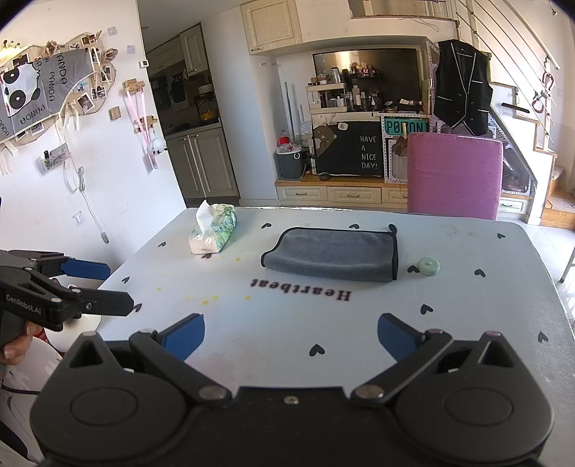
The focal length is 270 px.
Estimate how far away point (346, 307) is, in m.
0.495
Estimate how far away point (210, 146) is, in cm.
257.1
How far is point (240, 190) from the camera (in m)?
2.760
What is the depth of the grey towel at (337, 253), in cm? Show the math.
Actual span ≈ 30.9 cm
Opposite edges: (261, 256), (397, 252)
Apparent span = √((397 − 261)² + (256 − 252)²) = 136 px
Distance from the camera = focal length × actual span ÷ apparent span = 270 × 30.9 ÷ 136 = 61.3 cm
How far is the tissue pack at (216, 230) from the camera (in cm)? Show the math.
Actual span ≈ 10.1 cm
Opposite edges: (197, 225), (231, 234)
Apparent span = √((231 − 197)² + (234 − 225)²) = 35 px
Distance from the camera = focal length × actual span ÷ apparent span = 270 × 10.1 ÷ 35 = 77.9 cm
